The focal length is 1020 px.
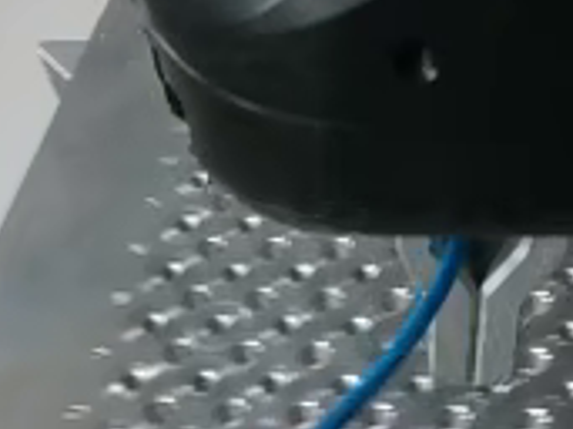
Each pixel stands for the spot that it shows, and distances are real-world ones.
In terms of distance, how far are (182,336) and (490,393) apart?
0.09 metres

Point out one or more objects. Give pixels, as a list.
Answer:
- thin blue cable (343, 407)

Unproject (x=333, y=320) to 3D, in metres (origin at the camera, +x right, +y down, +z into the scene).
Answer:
(0.013, 0.030, 0.291)

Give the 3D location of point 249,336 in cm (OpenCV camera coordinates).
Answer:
(-1.1, 3.5, 29.3)

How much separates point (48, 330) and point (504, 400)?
0.449 ft

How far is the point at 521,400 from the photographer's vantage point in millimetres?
261

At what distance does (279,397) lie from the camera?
0.28 m

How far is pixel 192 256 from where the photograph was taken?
1.048 feet

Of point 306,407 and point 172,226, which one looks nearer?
point 306,407

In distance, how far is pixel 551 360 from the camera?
26.8cm

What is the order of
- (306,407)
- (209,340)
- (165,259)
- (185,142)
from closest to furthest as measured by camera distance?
(306,407) → (209,340) → (165,259) → (185,142)

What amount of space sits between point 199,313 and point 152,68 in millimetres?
124

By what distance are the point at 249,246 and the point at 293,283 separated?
0.02m

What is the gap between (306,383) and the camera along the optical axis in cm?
27.8

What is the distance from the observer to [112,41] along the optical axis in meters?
0.41

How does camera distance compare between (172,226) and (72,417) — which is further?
(172,226)

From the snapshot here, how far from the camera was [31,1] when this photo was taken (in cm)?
46.4

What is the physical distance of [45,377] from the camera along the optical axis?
0.973ft
